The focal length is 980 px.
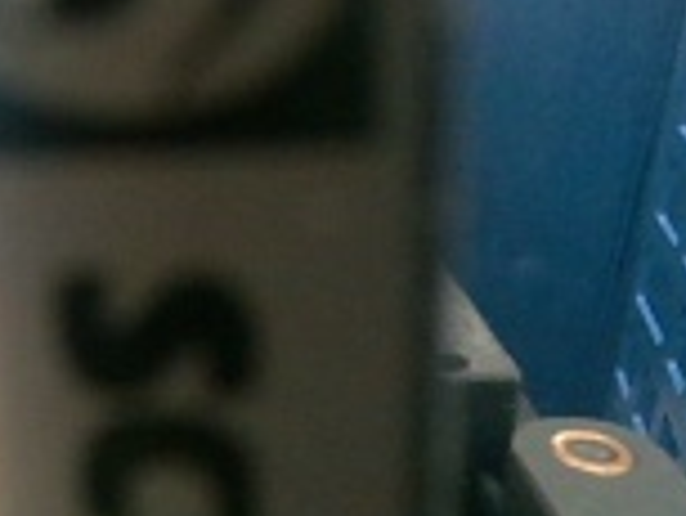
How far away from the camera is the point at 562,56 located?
0.697ft

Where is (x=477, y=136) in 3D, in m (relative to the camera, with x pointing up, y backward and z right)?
(0.027, -0.221, 0.028)

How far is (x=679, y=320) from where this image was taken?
187mm

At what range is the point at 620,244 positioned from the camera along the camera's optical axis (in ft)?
0.74

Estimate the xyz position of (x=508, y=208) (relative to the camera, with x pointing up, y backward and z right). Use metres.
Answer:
(0.011, -0.227, 0.036)

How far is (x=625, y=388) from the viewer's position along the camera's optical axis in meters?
0.22

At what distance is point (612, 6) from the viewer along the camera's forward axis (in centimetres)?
20.8

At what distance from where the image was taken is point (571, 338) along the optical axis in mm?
235

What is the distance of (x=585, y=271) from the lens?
0.754 feet

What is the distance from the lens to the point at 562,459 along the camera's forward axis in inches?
3.01

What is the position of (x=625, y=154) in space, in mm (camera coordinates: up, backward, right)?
(22, -219, 59)

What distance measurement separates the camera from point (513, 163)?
0.731ft
